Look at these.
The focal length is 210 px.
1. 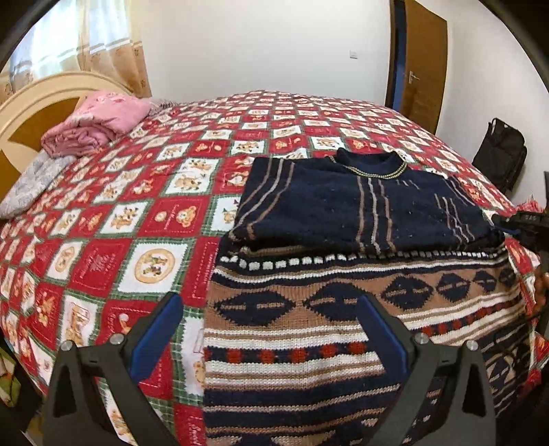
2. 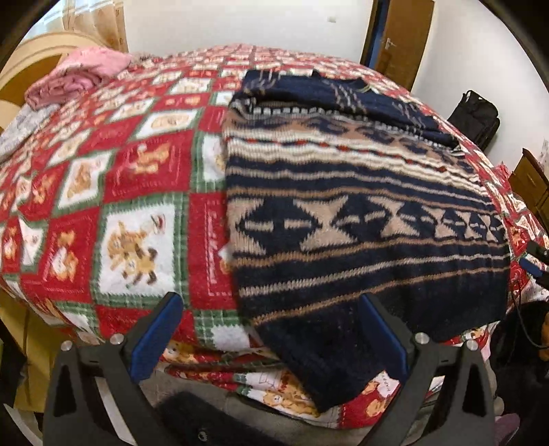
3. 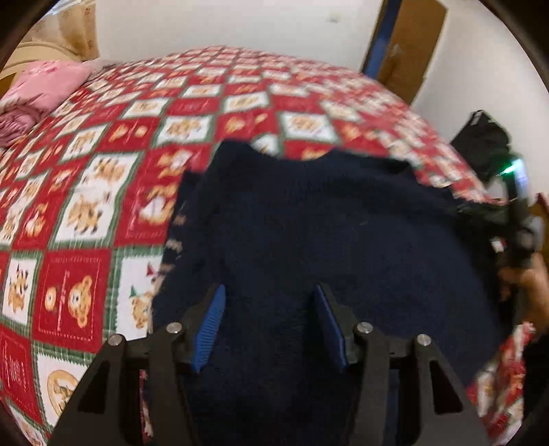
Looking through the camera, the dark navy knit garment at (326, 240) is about 147 mm away.
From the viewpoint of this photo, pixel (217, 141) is 243 mm away.
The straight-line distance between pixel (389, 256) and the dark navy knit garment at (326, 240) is 54 mm.
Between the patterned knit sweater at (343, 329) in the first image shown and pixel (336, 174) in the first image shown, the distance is 217 mm.
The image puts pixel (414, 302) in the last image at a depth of 122 mm.
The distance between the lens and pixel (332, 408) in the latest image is 86 mm.
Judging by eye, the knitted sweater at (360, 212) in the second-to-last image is 154 mm from the camera.
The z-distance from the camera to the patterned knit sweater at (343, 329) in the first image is 147 mm.
